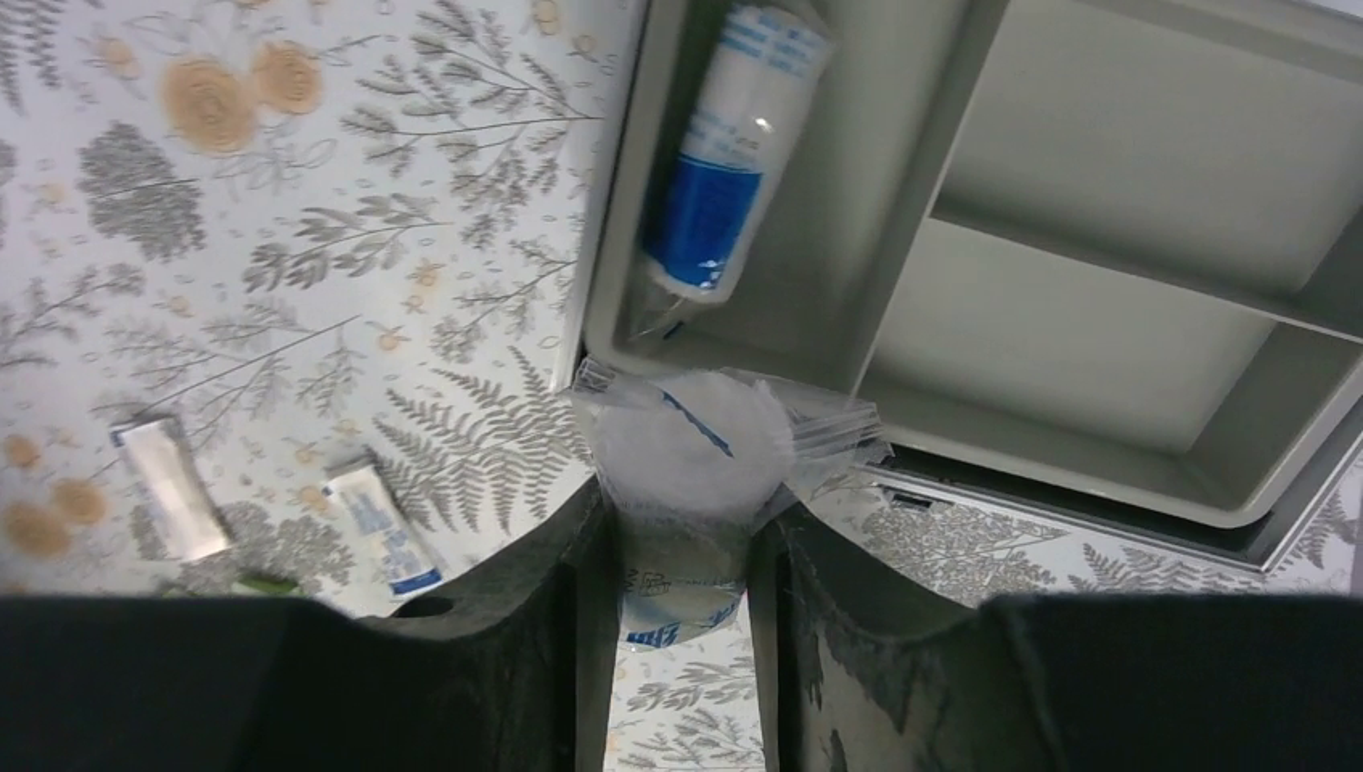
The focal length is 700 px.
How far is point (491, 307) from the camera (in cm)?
34.0
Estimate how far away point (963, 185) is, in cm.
22.3
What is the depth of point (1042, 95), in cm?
20.9
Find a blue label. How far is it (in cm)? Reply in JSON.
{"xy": [712, 193], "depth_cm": 20.0}
